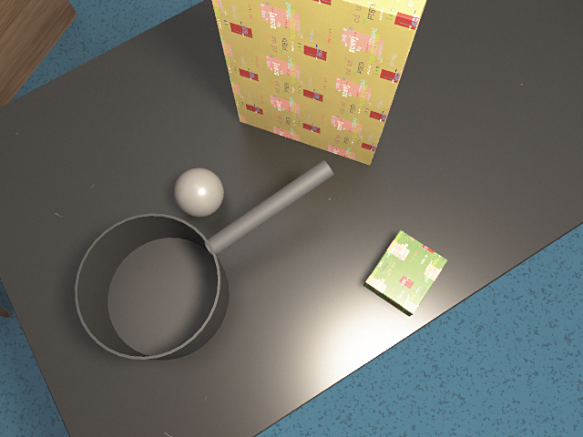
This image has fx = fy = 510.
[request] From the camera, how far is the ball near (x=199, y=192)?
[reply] About 65 centimetres
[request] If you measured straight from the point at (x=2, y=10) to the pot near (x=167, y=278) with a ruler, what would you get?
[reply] About 117 centimetres
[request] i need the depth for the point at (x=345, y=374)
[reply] About 64 centimetres
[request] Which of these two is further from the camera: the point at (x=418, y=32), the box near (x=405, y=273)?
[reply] The point at (x=418, y=32)
